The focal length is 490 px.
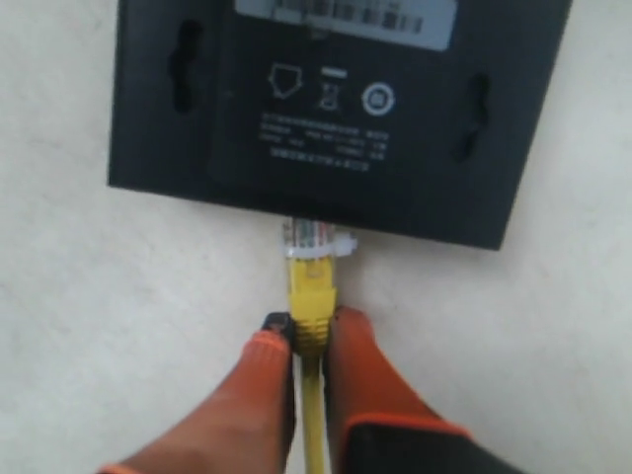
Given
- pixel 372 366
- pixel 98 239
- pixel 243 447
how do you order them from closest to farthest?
pixel 243 447, pixel 372 366, pixel 98 239

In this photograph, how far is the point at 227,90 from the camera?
0.300ft

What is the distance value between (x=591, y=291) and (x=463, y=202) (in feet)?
0.199

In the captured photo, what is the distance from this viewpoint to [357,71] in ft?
0.296

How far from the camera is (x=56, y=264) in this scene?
12.8 centimetres

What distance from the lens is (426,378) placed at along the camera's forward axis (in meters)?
0.140

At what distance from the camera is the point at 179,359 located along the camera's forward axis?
13.7 cm

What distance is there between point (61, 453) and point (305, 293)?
0.098 m

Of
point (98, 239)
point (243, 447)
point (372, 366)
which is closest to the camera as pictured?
point (243, 447)

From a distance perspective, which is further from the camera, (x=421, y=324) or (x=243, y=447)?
(x=421, y=324)

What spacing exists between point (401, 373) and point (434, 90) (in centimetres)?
8.4

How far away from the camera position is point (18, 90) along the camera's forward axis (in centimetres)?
11.5

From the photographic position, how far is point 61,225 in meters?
0.125

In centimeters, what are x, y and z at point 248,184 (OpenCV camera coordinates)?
(-1.3, -0.6, 9.7)

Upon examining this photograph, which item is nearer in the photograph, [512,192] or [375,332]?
[512,192]

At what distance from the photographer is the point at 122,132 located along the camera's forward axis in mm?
95

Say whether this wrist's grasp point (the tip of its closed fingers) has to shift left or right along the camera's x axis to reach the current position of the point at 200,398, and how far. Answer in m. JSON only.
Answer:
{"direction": "left", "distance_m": 0.032}

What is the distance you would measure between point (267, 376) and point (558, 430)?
0.107m

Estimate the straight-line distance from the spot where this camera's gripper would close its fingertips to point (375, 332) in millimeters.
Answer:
23

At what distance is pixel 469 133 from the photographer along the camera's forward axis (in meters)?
0.095

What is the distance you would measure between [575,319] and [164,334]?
4.46 inches

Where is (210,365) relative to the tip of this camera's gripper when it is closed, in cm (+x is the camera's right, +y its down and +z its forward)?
(-2.9, 1.0, 1.8)

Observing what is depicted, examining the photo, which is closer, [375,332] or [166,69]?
[166,69]

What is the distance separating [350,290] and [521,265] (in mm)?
46

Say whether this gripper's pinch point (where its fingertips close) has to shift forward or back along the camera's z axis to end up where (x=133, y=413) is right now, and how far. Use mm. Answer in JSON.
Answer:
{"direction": "forward", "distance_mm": 22}

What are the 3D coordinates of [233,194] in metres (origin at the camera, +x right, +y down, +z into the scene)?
(-0.016, -0.004, 0.098)

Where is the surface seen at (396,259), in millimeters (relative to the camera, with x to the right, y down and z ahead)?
(22, 11, 129)
